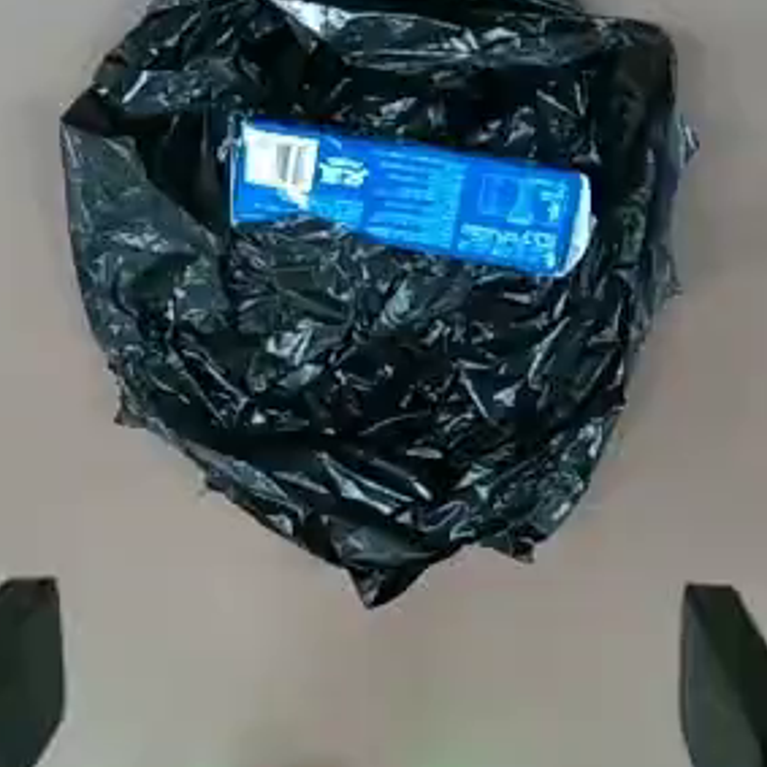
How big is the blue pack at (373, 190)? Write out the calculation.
Real span ≈ 18.4 cm
Edge pixels: (234, 167), (590, 228)
Apparent span = √((590 − 234)² + (228 − 167)²) = 361 px
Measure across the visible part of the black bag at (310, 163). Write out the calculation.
Real span ≈ 32.7 cm
Edge pixels: (131, 32), (624, 395)
Apparent span = √((624 − 131)² + (395 − 32)²) = 612 px
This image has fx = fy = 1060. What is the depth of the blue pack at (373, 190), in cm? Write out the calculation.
Depth = focal length × real span / apparent span = 1060 × 18.4 / 361 = 54.0 cm
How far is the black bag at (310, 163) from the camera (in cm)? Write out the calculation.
Depth = focal length × real span / apparent span = 1060 × 32.7 / 612 = 56.6 cm
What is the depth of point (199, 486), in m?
0.65
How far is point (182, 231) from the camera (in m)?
0.58
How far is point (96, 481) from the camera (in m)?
0.65
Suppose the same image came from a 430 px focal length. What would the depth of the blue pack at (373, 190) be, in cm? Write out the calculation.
Depth = focal length × real span / apparent span = 430 × 18.4 / 361 = 21.9 cm
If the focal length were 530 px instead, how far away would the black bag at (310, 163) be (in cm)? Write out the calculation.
Depth = focal length × real span / apparent span = 530 × 32.7 / 612 = 28.3 cm
